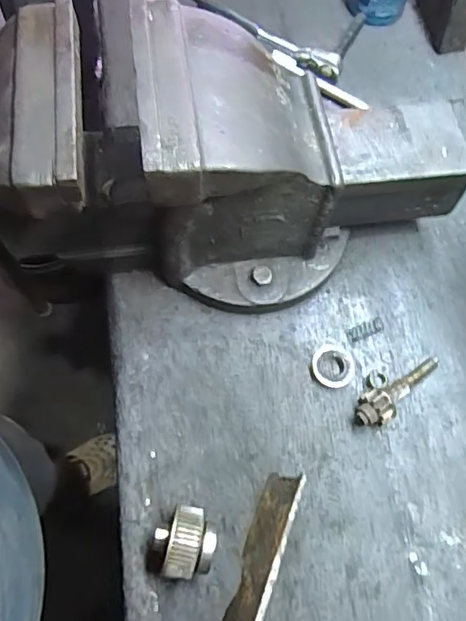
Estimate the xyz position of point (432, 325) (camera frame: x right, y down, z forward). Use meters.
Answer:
(0.247, 0.016, 0.672)

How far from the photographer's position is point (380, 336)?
66.0 centimetres

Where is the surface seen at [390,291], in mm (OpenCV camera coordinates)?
(199, -25, 682)

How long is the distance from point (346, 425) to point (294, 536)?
12.9 cm

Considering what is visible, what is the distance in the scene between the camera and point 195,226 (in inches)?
20.75

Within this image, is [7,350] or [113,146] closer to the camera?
[113,146]

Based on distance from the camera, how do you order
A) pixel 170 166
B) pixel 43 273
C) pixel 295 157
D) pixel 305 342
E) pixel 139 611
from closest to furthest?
1. pixel 170 166
2. pixel 295 157
3. pixel 139 611
4. pixel 305 342
5. pixel 43 273

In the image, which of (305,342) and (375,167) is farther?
(305,342)

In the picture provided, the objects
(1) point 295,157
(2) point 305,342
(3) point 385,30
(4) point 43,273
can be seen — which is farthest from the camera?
(4) point 43,273

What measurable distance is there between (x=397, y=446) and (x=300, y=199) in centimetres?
29.9

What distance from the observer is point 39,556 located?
22.25 inches

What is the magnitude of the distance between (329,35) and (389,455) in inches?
25.56

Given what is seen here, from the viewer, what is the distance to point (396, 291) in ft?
2.24

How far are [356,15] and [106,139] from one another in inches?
20.39

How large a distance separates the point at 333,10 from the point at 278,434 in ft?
2.23

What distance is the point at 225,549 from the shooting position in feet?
1.91

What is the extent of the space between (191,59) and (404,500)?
0.50m

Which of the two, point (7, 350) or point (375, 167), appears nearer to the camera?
point (375, 167)

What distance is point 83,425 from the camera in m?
1.42

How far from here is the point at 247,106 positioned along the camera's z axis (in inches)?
18.27

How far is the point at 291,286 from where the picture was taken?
642 mm

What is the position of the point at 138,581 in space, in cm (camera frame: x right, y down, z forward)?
(-9.4, 26.6, 55.9)

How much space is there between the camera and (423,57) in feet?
2.71
